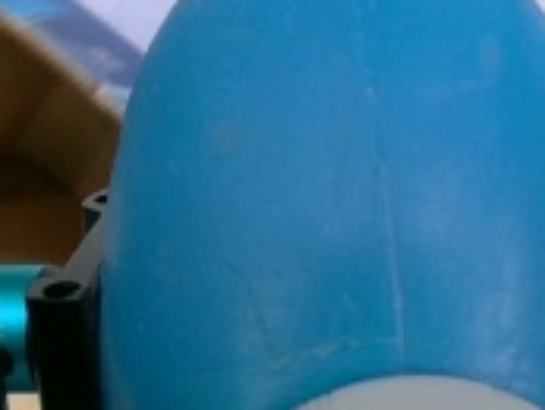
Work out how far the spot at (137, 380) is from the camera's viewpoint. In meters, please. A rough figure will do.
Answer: 0.07
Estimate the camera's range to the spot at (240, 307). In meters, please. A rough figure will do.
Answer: 0.07
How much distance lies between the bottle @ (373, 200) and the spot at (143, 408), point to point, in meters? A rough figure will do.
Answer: 0.03
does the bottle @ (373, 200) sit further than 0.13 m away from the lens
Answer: No.
